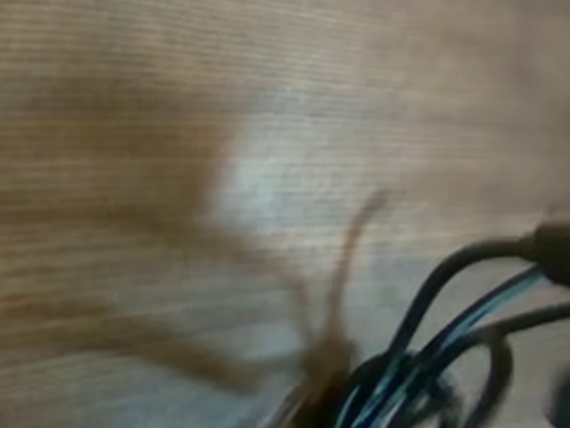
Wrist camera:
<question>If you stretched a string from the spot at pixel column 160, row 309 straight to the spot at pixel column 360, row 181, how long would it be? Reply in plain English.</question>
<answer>The distance of the spot at pixel column 160, row 309 from the spot at pixel column 360, row 181 is about 96 millimeters.</answer>
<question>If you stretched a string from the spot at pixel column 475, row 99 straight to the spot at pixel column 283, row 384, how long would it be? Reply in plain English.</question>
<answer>The distance of the spot at pixel column 475, row 99 from the spot at pixel column 283, row 384 is about 142 millimeters.</answer>
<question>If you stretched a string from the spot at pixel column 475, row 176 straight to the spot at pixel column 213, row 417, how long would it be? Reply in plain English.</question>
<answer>The distance of the spot at pixel column 475, row 176 from the spot at pixel column 213, row 417 is about 158 millimeters.</answer>
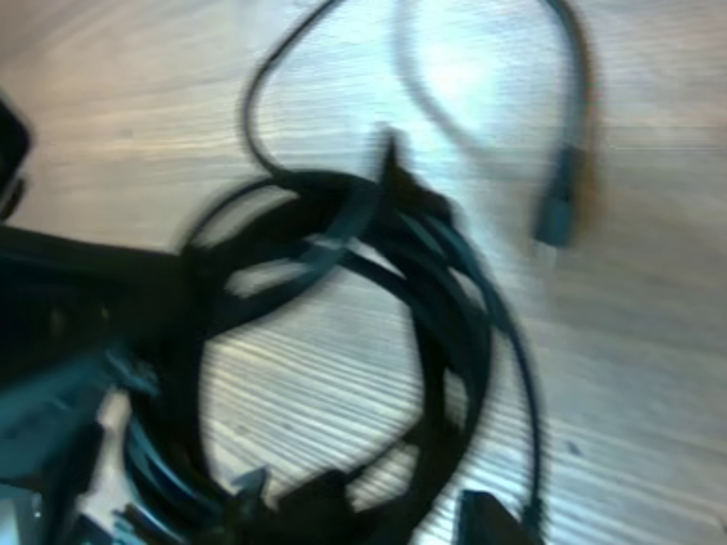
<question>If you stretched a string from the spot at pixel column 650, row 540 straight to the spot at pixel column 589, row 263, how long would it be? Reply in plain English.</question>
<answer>The distance of the spot at pixel column 650, row 540 from the spot at pixel column 589, row 263 is about 126 millimeters.</answer>
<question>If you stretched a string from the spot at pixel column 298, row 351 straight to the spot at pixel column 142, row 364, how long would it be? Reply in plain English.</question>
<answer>The distance of the spot at pixel column 298, row 351 from the spot at pixel column 142, row 364 is about 253 millimeters.</answer>
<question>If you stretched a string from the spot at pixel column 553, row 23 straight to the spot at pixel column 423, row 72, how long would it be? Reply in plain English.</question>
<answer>The distance of the spot at pixel column 553, row 23 from the spot at pixel column 423, row 72 is about 71 millimeters.</answer>
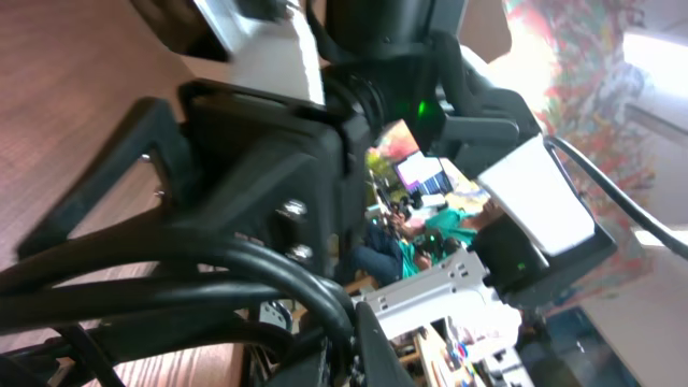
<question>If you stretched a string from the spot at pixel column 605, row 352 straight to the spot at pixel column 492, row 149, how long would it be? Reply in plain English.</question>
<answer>The distance of the spot at pixel column 605, row 352 from the spot at pixel column 492, row 149 is about 4200 millimeters.</answer>
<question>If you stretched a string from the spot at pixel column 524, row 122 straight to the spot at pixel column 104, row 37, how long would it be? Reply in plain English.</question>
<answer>The distance of the spot at pixel column 524, row 122 from the spot at pixel column 104, row 37 is about 619 millimeters.</answer>
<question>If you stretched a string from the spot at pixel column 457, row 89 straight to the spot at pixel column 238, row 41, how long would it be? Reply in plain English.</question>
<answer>The distance of the spot at pixel column 457, row 89 from the spot at pixel column 238, row 41 is about 126 millimeters.</answer>
